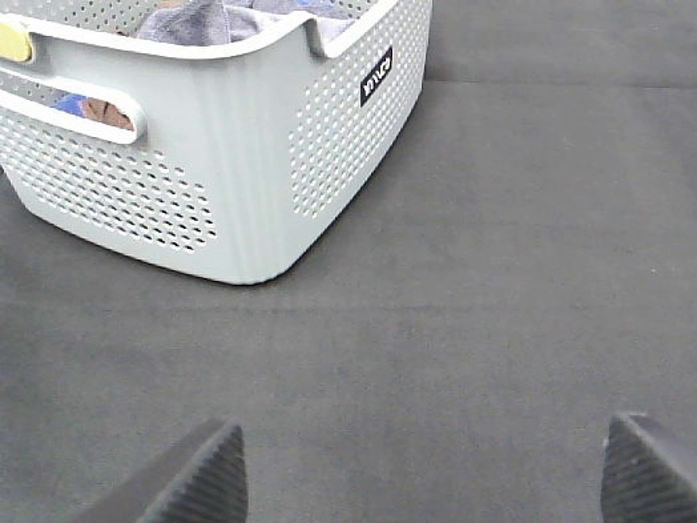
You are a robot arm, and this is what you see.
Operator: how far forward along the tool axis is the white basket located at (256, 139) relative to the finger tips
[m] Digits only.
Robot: 0.292
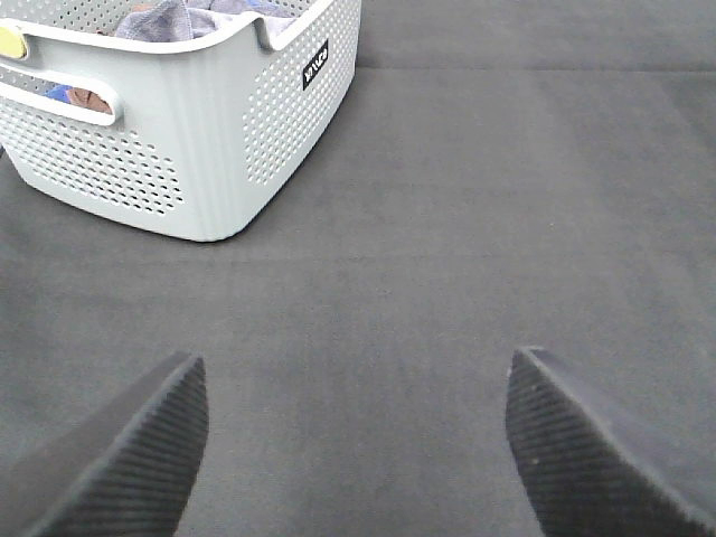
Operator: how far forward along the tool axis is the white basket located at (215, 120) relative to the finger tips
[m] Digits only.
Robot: 0.293
